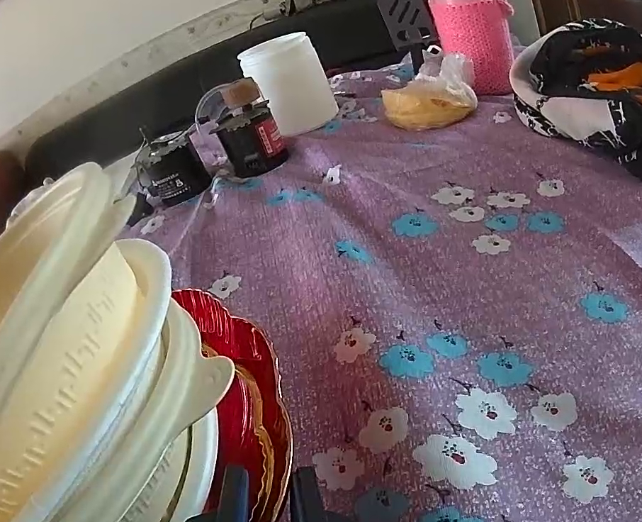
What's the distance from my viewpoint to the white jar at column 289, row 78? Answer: about 17.5 inches
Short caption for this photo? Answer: Kitchenware on a floral tablecloth
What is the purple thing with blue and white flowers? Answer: It is a tablecloth.
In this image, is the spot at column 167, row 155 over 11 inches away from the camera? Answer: yep
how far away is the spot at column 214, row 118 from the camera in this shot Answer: about 17.3 inches
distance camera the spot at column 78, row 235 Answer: about 3.2 inches
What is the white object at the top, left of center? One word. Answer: Jar
